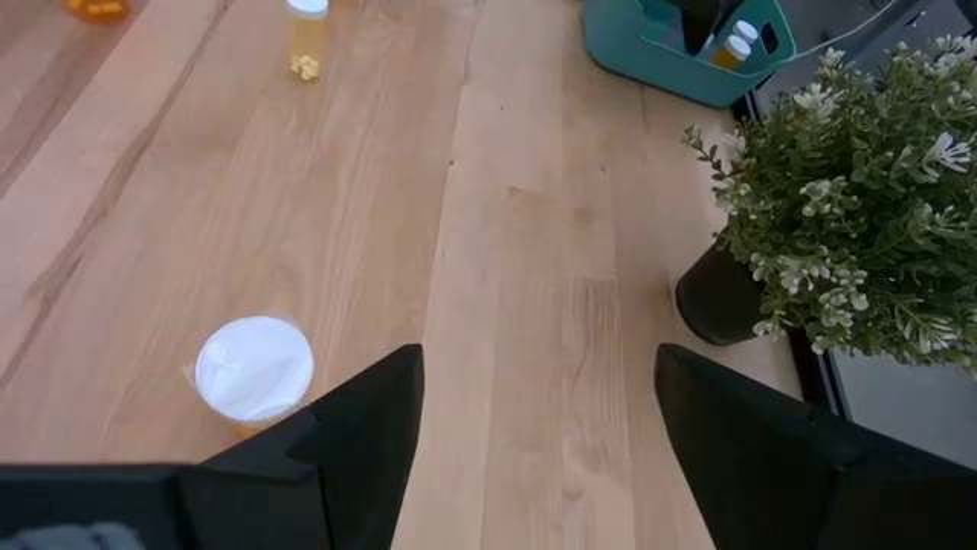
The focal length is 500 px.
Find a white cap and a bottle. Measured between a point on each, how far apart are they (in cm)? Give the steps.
White cap: at (252, 373), depth ≈ 20.0 cm
Bottle: at (730, 55), depth ≈ 48.5 cm
Gap in the image plane ≈ 42.2 cm
Depth gap = 48.5 − 20.0 = 28.5 cm
Distance = √(gap in the image plane² + depth gap²) = √(42.2² + 28.5²) = 50.9 cm
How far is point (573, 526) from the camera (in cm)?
27.8
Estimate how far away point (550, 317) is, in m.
0.339
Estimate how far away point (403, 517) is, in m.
0.252
